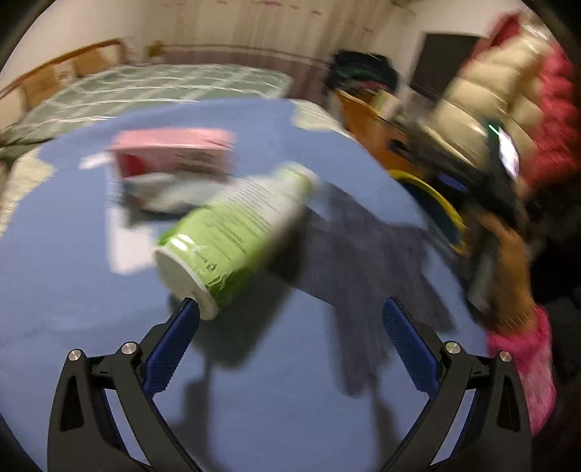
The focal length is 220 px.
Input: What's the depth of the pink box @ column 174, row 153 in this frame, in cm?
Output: 16.2
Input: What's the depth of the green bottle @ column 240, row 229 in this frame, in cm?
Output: 11.8
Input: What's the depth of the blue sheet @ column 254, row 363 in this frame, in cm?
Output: 11.8
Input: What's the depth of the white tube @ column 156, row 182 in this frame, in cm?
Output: 15.5
